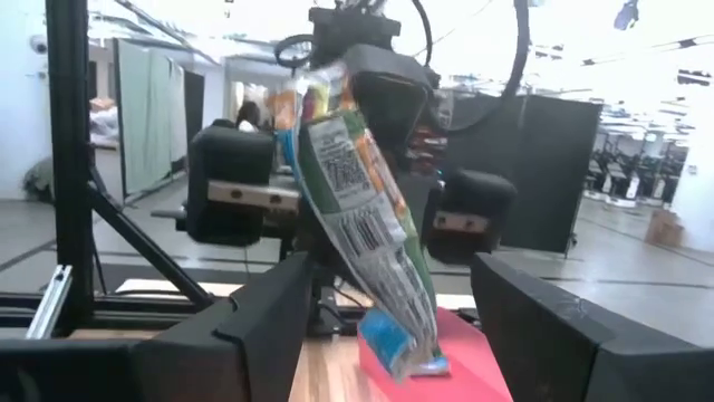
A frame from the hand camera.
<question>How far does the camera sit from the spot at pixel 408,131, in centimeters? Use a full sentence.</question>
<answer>The spot at pixel 408,131 lies at roughly 21.8 centimeters from the camera.</answer>
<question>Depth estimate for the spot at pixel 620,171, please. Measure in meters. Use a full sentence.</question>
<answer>Seen from the camera, the spot at pixel 620,171 lies at a depth of 5.171 meters.</answer>
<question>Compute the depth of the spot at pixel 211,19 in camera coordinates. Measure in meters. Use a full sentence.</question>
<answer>The spot at pixel 211,19 has a depth from the camera of 4.650 meters.</answer>
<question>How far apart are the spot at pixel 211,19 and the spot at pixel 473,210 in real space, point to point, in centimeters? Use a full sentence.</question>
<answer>The estimated distance from the spot at pixel 473,210 to the spot at pixel 211,19 is 539.6 centimeters.</answer>
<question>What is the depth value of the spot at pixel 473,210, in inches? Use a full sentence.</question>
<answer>The spot at pixel 473,210 is at a depth of 8.9 inches.</answer>
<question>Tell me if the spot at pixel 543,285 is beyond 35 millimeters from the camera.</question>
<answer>yes</answer>
